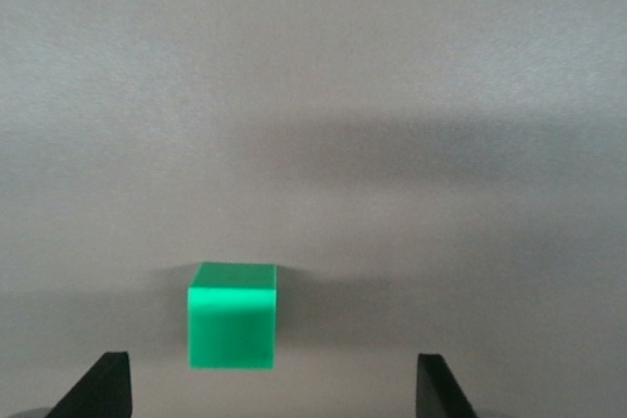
> fingertips—the green cube distance?
A) 34 millimetres
B) 7 millimetres
C) 20 millimetres
D) 12 millimetres
A)
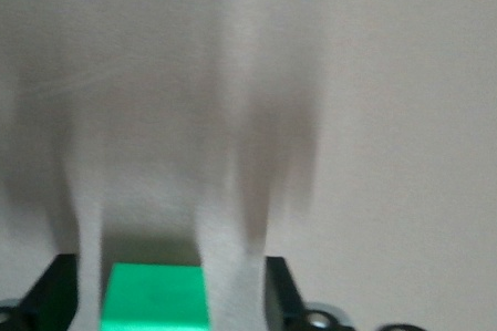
> fingertips—the green cube seen at 154,326 distance?
A) 34 millimetres
B) 123 millimetres
C) 65 millimetres
D) 234 millimetres
A)
